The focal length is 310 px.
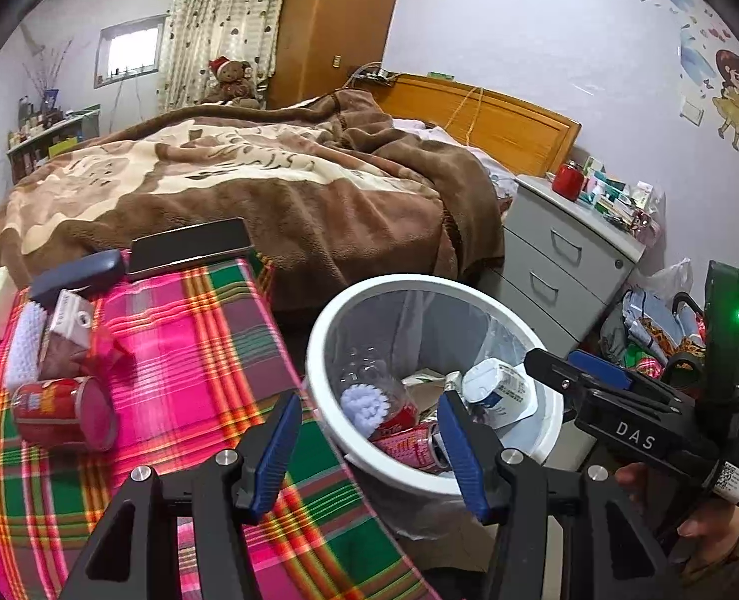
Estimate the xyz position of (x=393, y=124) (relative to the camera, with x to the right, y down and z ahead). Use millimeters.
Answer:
(102, -765, 1179)

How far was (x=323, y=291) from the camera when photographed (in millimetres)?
604

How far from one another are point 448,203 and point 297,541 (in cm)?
74.1

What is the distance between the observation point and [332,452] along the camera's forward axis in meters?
0.184

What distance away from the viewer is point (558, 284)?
28.00 inches

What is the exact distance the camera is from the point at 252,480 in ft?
0.215

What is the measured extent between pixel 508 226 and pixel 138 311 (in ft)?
2.811

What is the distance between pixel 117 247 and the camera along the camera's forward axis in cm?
36.0

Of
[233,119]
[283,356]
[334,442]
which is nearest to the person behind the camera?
[334,442]

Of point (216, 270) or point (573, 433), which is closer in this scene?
point (216, 270)

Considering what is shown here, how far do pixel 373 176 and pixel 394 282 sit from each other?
50.3cm

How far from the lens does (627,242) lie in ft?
1.790

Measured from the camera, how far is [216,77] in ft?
5.505

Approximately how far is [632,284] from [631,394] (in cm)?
73.7

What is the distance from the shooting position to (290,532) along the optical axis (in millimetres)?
136

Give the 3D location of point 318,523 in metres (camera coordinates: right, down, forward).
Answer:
(-0.031, 0.131, 0.145)

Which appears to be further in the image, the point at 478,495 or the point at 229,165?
the point at 229,165

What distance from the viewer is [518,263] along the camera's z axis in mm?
801

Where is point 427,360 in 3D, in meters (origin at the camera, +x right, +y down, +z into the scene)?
(0.077, 0.080, 0.398)

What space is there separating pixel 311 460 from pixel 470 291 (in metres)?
0.251

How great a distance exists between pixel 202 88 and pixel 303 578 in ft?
8.797

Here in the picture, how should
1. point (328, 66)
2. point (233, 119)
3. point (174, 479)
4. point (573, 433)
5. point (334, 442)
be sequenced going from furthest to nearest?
point (328, 66) → point (233, 119) → point (573, 433) → point (334, 442) → point (174, 479)
